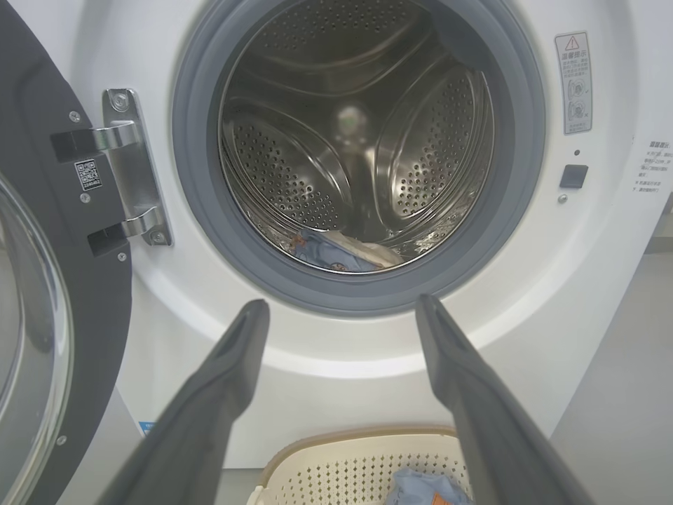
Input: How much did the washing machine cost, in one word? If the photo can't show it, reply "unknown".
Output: Unknown
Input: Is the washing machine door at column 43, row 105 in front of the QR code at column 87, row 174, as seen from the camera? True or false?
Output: True.
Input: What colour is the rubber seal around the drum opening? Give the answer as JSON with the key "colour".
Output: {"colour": "grey"}
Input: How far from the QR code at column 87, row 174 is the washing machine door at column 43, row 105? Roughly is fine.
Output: 2 in.
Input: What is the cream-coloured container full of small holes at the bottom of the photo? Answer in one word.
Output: Basket
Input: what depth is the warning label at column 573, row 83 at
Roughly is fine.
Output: 11 in.
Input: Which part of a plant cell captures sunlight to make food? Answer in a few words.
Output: The chloroplast
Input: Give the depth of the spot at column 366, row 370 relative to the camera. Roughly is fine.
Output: 16 in.
